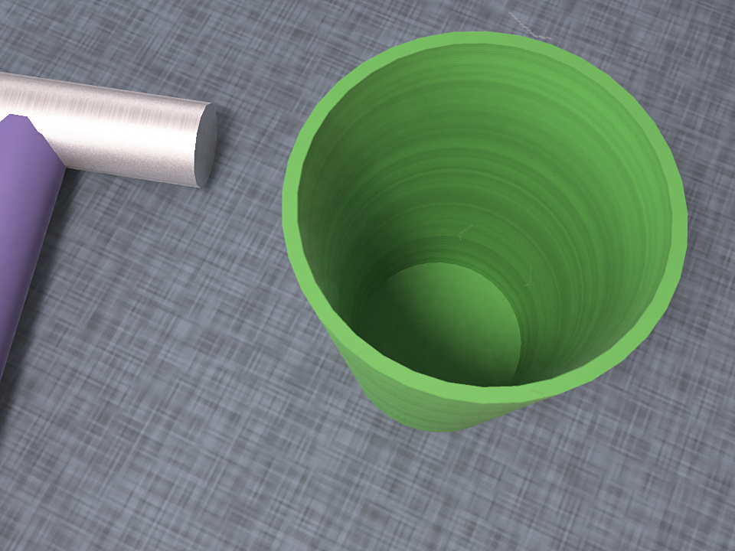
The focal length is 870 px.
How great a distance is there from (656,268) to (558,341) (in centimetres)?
5.7

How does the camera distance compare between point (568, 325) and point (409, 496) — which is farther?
point (409, 496)

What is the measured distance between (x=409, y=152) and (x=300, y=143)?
47 mm

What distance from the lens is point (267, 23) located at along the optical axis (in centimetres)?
30.5

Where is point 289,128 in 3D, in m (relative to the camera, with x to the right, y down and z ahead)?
(-0.026, -0.049, 0.291)

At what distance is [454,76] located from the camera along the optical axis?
0.191m

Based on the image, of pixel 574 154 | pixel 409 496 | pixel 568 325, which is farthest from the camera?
pixel 409 496

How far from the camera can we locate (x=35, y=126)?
0.863 feet

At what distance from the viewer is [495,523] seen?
9.80 inches

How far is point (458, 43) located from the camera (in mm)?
181

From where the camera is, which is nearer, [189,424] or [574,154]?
[574,154]

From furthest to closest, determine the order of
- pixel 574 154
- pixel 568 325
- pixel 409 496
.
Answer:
1. pixel 409 496
2. pixel 568 325
3. pixel 574 154

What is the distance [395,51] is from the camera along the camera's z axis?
0.592 ft

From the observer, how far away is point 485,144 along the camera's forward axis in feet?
0.698

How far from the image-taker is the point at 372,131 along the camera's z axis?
0.644ft

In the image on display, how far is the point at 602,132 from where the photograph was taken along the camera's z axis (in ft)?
0.612

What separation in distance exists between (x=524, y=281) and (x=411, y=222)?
0.123ft

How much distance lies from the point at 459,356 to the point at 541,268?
0.040 m

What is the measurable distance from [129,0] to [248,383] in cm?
14.6

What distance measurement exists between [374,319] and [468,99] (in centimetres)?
8.8

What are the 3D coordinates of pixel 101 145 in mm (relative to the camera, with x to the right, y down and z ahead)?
(-81, -39, 263)

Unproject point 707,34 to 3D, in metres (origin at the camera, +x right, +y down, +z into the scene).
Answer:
(0.120, -0.085, 0.305)

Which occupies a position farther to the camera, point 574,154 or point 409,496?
point 409,496
